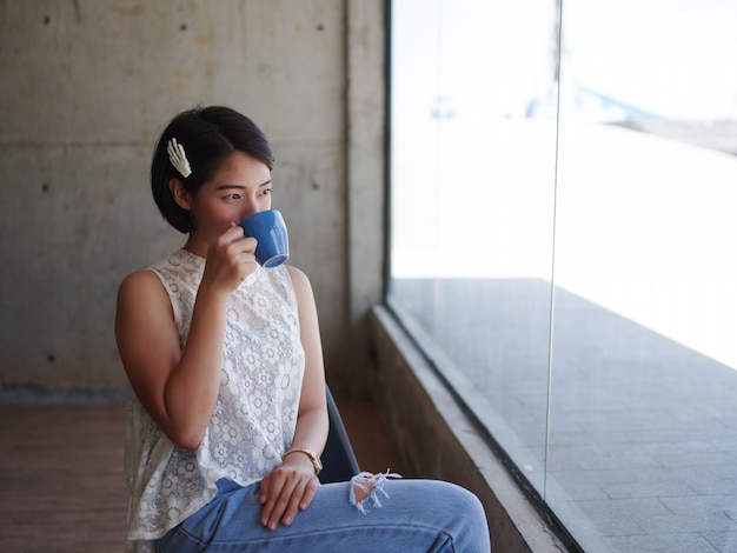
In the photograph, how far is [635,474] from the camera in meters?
1.61

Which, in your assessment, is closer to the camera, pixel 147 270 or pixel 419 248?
pixel 147 270

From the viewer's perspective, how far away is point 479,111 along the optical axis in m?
2.66

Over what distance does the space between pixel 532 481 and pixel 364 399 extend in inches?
105

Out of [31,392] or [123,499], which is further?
[31,392]

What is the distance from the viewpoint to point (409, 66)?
12.7 feet

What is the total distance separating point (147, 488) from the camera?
1298 mm

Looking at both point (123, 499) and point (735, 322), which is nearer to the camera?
point (735, 322)

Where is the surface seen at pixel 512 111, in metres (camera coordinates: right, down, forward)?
(0.42, -0.48, 2.27)

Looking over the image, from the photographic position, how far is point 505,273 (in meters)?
2.42

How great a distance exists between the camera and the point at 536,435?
208 cm

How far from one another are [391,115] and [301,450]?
3195 mm

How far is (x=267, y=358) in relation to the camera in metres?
1.43

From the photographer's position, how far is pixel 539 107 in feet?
6.64

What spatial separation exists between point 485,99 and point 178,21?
2.37m

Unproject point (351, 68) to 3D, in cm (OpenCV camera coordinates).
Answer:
(-9, -114, 431)

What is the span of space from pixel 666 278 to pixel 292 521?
777mm

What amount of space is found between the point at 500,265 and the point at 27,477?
2.23 metres

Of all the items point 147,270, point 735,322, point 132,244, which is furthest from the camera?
point 132,244

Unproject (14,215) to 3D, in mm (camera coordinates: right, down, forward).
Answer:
(-1970, -338, 4371)

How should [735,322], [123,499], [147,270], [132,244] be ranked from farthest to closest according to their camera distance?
[132,244] > [123,499] > [147,270] > [735,322]

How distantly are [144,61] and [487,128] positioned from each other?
2493mm

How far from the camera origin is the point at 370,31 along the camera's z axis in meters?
4.29
